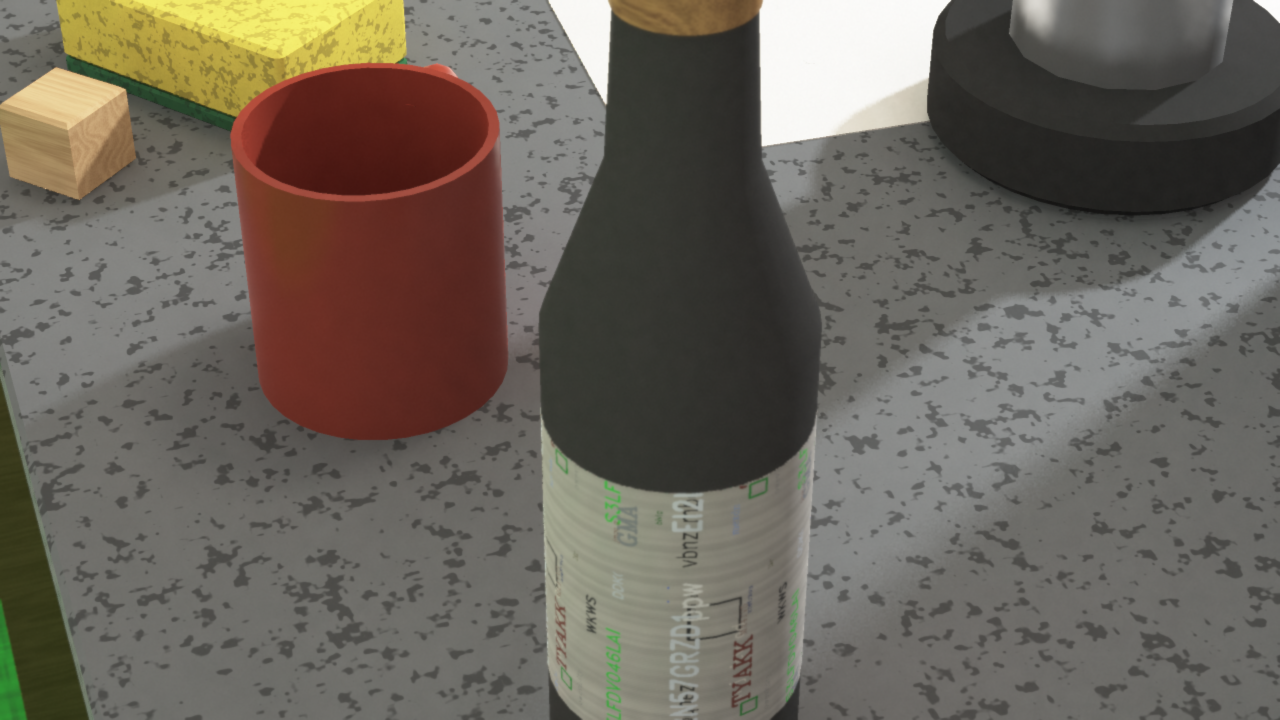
* **3D dist the mug located at (376,268) to the block located at (67,133):** 0.174 metres
* **farther from camera (the block located at (67,133) vs point (279,563)):** the block located at (67,133)
* **less depth (point (504,295) vs point (711,415)):** point (711,415)
* **extra camera distance point (111,133) compared to the mug located at (376,268):** 0.141 metres
